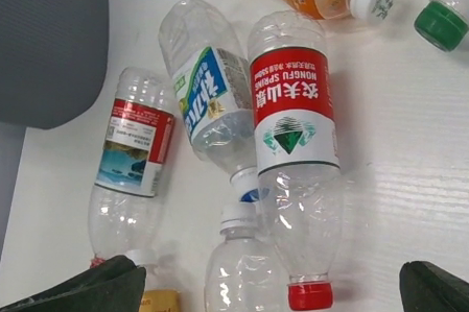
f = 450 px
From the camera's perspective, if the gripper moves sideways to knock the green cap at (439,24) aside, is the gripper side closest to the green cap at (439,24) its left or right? right
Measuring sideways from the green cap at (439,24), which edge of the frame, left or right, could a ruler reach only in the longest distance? left
